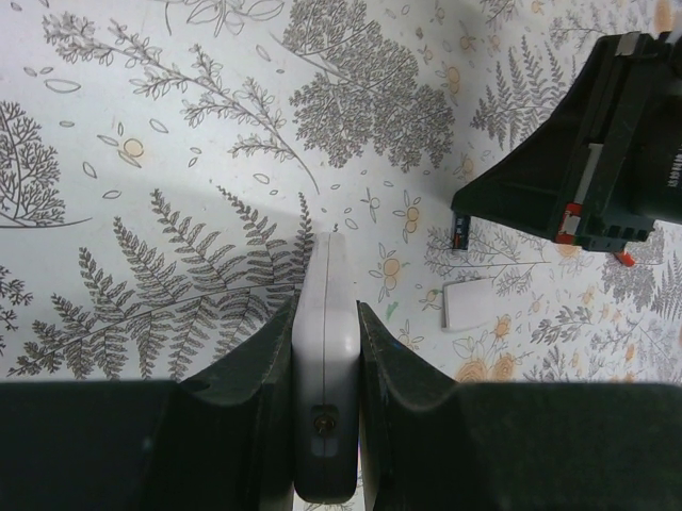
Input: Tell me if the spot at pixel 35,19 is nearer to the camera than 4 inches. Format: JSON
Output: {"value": false}
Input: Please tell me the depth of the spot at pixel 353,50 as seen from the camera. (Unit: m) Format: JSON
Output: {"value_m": 0.227}
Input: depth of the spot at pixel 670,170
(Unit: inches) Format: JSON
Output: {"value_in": 6.8}
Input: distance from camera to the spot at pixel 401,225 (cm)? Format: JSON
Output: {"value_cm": 26.1}
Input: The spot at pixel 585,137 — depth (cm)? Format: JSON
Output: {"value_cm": 19.9}
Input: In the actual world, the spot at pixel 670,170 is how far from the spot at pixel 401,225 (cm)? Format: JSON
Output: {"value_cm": 13.3}
